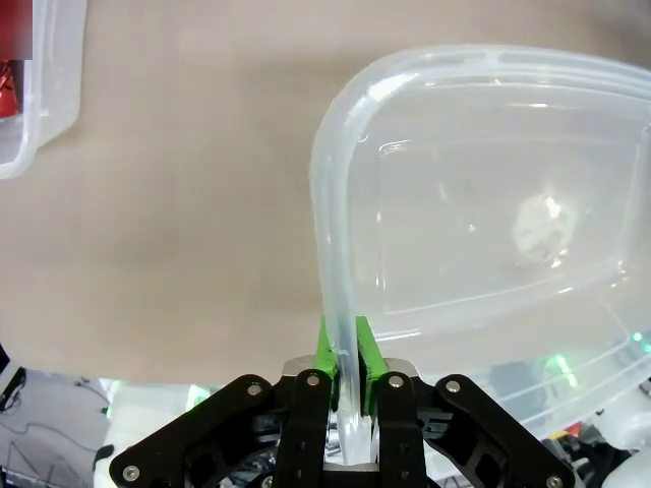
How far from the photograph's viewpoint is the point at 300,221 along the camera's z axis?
0.319m

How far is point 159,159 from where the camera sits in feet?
0.928

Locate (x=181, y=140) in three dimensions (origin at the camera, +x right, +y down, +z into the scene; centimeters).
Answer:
(-11.8, -8.9, 27.9)

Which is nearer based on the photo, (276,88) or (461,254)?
(276,88)

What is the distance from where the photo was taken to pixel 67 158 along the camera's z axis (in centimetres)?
27.1

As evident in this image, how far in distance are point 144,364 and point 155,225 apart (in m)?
0.177

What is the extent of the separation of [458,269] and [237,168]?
0.217 m

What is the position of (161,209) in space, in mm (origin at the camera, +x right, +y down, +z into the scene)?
(-145, -35, 302)

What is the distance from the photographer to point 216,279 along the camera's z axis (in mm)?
336

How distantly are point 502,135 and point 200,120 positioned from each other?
0.251 metres

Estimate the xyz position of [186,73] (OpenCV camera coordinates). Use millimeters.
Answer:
(-110, -139, 256)

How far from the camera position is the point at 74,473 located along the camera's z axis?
188.5 centimetres

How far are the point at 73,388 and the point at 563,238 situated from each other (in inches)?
83.30

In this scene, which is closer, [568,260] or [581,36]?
[581,36]

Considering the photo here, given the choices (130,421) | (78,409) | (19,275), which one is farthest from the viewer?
(78,409)

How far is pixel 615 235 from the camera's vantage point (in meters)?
0.343

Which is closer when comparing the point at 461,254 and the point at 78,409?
the point at 461,254

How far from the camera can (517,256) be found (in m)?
0.331

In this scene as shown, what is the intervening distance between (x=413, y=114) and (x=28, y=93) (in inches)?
10.66

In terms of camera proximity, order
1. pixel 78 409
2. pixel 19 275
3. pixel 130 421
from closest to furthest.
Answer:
pixel 19 275
pixel 130 421
pixel 78 409

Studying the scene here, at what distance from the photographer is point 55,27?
6.77 inches

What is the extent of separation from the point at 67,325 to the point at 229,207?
0.252 metres

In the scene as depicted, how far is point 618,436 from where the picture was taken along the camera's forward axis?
1.394 feet
